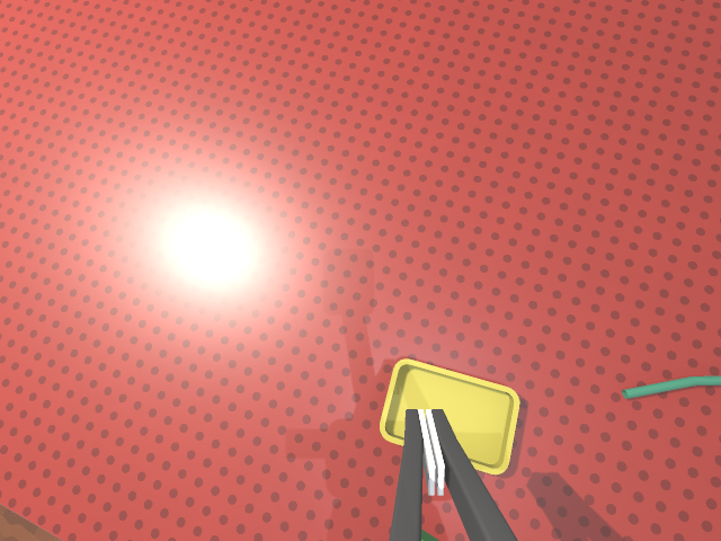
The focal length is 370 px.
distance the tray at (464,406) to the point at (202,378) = 0.204 m
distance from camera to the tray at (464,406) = 0.272 m
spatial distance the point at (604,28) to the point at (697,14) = 0.081 m
